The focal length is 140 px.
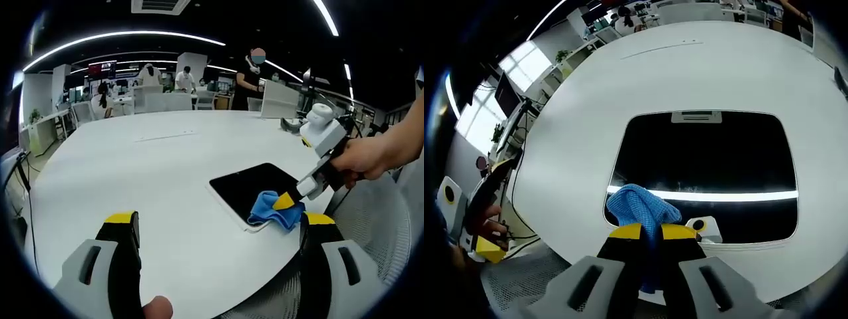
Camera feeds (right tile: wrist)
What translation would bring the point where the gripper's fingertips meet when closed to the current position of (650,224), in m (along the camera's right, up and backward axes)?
(-0.006, 0.007, 0.029)

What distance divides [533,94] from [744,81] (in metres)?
5.093

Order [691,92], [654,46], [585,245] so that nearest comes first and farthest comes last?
[585,245] → [691,92] → [654,46]

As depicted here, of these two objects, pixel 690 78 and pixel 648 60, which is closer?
pixel 690 78

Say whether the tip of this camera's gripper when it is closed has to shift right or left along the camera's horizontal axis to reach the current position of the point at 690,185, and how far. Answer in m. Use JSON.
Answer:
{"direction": "right", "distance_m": 0.038}

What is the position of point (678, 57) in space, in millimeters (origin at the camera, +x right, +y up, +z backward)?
(89, 268, -276)

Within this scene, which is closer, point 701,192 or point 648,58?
point 701,192

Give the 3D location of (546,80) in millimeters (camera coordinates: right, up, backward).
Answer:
(-3200, 2688, -3154)

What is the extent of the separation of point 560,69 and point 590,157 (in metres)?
4.223

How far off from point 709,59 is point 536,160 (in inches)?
20.32

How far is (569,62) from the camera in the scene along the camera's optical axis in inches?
102.98

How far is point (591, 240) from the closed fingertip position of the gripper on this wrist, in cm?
9.7

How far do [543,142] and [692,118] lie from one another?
1.298 ft

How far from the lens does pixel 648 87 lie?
24.9 centimetres

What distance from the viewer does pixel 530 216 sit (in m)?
0.225

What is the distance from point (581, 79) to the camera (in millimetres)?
456

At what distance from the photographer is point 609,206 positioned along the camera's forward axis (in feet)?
0.404

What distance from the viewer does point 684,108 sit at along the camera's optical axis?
0.193m

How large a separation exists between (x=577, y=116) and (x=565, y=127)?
0.044 metres

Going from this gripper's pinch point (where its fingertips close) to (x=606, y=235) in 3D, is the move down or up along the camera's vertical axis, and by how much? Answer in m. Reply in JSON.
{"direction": "down", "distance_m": 0.036}

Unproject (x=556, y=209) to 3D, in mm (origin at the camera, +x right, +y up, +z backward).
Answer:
(-154, -84, -201)

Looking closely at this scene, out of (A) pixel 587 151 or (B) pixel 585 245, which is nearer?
(B) pixel 585 245

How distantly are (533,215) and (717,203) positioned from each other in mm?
344

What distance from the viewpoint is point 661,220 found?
0.343 feet

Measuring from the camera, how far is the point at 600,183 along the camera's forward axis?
18.9 centimetres

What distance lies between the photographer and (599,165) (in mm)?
203

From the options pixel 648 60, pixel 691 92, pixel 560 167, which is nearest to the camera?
pixel 691 92
